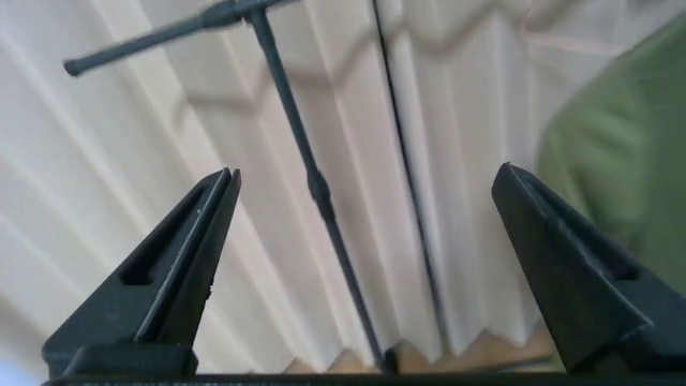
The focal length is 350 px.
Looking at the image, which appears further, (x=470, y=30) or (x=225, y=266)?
(x=225, y=266)

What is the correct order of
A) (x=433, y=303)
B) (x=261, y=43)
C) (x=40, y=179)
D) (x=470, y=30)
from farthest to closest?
(x=433, y=303) → (x=40, y=179) → (x=470, y=30) → (x=261, y=43)

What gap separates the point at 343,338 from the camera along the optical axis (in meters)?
1.175

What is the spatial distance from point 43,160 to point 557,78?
110.0cm

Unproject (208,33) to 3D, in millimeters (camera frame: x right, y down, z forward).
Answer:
(-230, -285, 627)

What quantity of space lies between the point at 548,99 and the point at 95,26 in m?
0.868

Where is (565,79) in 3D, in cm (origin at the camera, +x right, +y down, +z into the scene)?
(45.7, -22.5, 69.1)

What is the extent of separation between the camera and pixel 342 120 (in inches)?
30.00

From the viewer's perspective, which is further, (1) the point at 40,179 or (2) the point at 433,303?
(2) the point at 433,303

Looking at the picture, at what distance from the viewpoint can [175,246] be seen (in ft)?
0.416

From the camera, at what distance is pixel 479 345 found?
1.114 metres

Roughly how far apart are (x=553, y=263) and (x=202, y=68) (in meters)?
0.670

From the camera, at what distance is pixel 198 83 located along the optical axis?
657 mm

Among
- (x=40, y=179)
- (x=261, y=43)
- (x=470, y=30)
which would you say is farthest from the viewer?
(x=40, y=179)

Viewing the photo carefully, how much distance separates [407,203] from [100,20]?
701 millimetres

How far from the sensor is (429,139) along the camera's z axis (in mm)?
747

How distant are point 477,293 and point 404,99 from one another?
2.156ft

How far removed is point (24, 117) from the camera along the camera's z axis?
0.713 m

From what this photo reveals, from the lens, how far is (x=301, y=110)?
690 mm

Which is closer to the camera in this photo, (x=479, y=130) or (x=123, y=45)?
(x=123, y=45)

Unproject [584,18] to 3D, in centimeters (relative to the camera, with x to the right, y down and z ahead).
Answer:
(45.3, -31.7, 63.0)

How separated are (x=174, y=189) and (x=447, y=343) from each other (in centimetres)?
94.6

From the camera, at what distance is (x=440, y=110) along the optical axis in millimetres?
726
